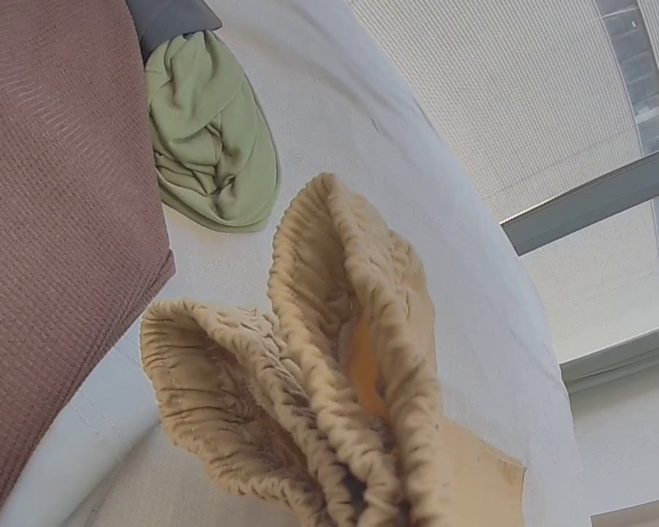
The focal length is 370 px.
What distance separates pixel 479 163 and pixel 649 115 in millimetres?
697

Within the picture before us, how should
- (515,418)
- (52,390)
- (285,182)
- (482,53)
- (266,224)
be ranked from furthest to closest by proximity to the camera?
(482,53) > (515,418) > (285,182) > (266,224) > (52,390)

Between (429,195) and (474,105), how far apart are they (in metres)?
0.808

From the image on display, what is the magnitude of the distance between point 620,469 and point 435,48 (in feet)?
6.897

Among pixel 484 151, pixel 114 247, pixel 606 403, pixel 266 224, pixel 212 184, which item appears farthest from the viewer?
pixel 606 403

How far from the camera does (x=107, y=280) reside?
134mm

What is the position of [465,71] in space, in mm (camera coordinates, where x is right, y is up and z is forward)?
(422, 657, 1144)

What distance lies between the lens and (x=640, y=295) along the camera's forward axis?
147.0cm

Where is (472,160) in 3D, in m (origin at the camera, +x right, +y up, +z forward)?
(0.529, 0.413, 1.354)

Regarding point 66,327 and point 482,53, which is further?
point 482,53

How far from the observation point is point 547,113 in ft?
3.842

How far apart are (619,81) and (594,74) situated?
0.339 ft

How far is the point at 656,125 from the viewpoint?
107.3 centimetres

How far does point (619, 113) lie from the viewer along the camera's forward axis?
109.3 centimetres

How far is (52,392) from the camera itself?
0.332ft

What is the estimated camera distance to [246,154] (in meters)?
0.224

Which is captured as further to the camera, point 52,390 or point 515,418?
point 515,418

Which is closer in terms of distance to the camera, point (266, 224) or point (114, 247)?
point (114, 247)

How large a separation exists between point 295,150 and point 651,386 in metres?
2.211

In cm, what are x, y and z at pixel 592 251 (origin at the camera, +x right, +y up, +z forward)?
(114.2, 10.5, 138.7)

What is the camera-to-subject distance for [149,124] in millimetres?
182

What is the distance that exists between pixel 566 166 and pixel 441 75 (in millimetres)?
607

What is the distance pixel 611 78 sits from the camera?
40.43 inches
